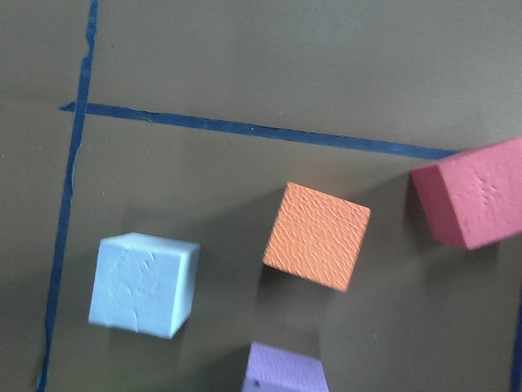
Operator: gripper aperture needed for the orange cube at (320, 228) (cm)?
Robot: Roughly 6.0 cm.
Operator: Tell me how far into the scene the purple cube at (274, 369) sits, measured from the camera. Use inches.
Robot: That's 11.0 in.
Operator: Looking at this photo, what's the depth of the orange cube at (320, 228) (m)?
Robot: Its depth is about 0.260 m.
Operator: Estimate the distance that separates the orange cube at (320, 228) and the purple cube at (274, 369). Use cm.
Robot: 11.2 cm or so.
